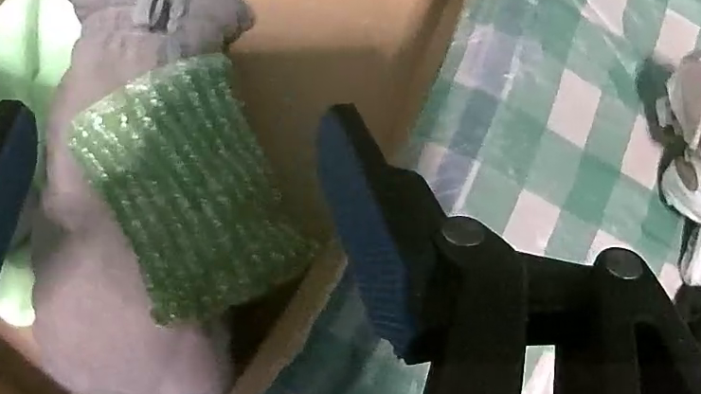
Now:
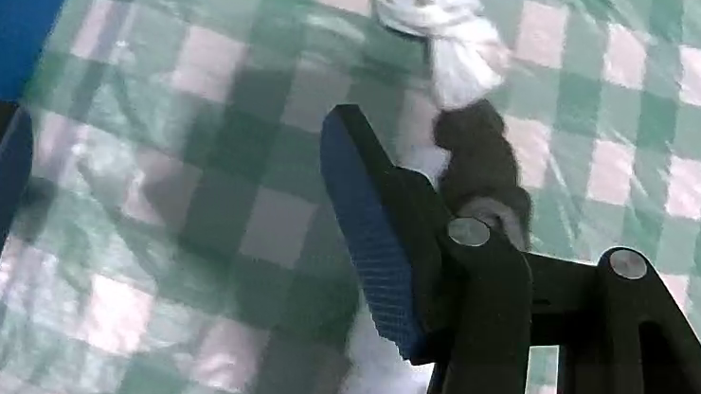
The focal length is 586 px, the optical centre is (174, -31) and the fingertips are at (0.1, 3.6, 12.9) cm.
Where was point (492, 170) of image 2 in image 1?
out of view
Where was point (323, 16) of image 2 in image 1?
[622, 187]
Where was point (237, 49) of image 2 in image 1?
[554, 216]
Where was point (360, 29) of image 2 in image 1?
[646, 203]
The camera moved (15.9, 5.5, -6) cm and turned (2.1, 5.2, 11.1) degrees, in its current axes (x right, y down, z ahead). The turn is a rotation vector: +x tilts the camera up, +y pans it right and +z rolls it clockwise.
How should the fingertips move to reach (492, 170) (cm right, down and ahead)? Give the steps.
Same point in image 1: out of view, so can't triangulate
Estimated depth: about 23.0 cm
Right of the camera: about 14.6 cm
Down from the camera: about 9.3 cm
Offset = (right, down, depth) - fingertips = (14.6, 9.3, 23.0) - (0.1, 3.6, 12.9) = (14.5, 5.7, 10.1) cm
Would closing now pinch that exact spot? no
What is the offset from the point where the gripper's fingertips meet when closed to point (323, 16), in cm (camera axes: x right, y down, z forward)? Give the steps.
Same point in image 1: (622, 187)
Lens distortion: too large to triangulate
Estimated depth: about 30.9 cm
Right of the camera = (x - centre x) * depth / focal length = (323 - 174) * 30.9 / 586 = 7.9 cm
Down from the camera = (y - centre y) * depth / focal length = (16 - (-31)) * 30.9 / 586 = 2.5 cm
Offset = (right, down, depth) - fingertips = (7.9, 2.5, 30.9) - (0.1, 3.6, 12.9) = (7.8, -1.1, 18.0) cm
Would closing now pinch that exact spot? no
